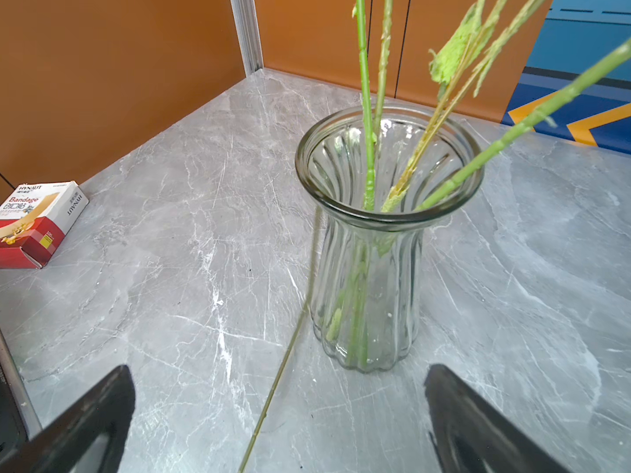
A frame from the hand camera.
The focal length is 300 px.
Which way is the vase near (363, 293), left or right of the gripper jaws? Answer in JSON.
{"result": "right"}
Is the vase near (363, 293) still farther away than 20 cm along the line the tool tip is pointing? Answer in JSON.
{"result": false}
